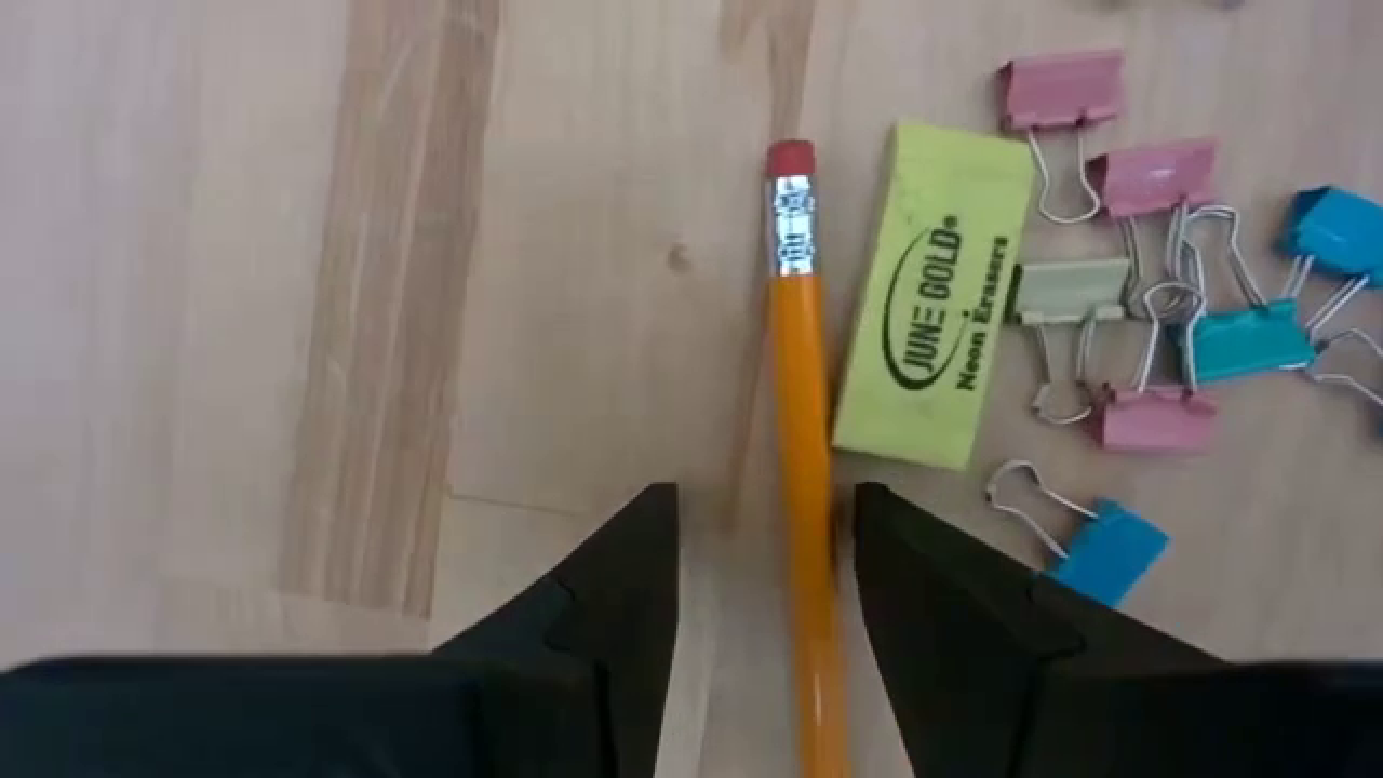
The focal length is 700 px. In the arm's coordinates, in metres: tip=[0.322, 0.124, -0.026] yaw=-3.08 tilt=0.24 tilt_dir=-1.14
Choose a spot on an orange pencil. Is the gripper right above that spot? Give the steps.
Orange pencil: pixel (804, 452)
Going straight down, the gripper lands at: (761, 512)
Offset right in the image ≈ 0.005 m
Offset up in the image ≈ 0.013 m
Image right, in the arm's axes = (cos(yaw), sin(yaw)) = (cos(-3.08), sin(-3.08)) = (-0.998, -0.062)
Image up, in the arm's axes = (-sin(yaw), cos(yaw)) = (0.062, -0.998)
Move = offset right × image right + offset up × image up = 0.005 × (-0.998, -0.062) + 0.013 × (0.062, -0.998) = (-0.004, -0.013) m
Target = tip + move = (0.322, 0.124) + (-0.004, -0.013) = (0.318, 0.111) m
Distance to move = √((-0.004)² + (-0.013)²) = 0.014 m
Lined up (within 0.02 m)? 0.014 < 0.02, so yes
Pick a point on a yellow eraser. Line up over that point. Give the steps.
Yellow eraser: pixel (932, 292)
Going straight down, the gripper lands at: (761, 512)
Offset right in the image ≈ 0.021 m
Offset up in the image ≈ 0.034 m
Image right, in the arm's axes = (cos(yaw), sin(yaw)) = (cos(-3.08), sin(-3.08)) = (-0.998, -0.062)
Image up, in the arm's axes = (-sin(yaw), cos(yaw)) = (0.062, -0.998)
Move = offset right × image right + offset up × image up = 0.021 × (-0.998, -0.062) + 0.034 × (0.062, -0.998) = (-0.019, -0.035) m
Target = tip + move = (0.322, 0.124) + (-0.019, -0.035) = (0.303, 0.089) m
Distance to move = √((-0.019)² + (-0.035)²) = 0.040 m
Lined up to begin with (within 0.02 m)? 0.040 ≥ 0.02, so no
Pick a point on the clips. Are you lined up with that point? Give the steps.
Clips: pixel (1243, 342)
Going straight down, the gripper lands at: (761, 512)
Offset right in the image ≈ 0.061 m
Offset up in the image ≈ 0.028 m
Image right, in the arm's axes = (cos(yaw), sin(yaw)) = (cos(-3.08), sin(-3.08)) = (-0.998, -0.062)
Image up, in the arm's axes = (-sin(yaw), cos(yaw)) = (0.062, -0.998)
Move = offset right × image right + offset up × image up = 0.061 × (-0.998, -0.062) + 0.028 × (0.062, -0.998) = (-0.059, -0.032) m
Target = tip + move = (0.322, 0.124) + (-0.059, -0.032) = (0.263, 0.092) m
Distance to move = √((-0.059)² + (-0.032)²) = 0.067 m
Lined up (within 0.02 m)? 0.067 ≥ 0.02, so no
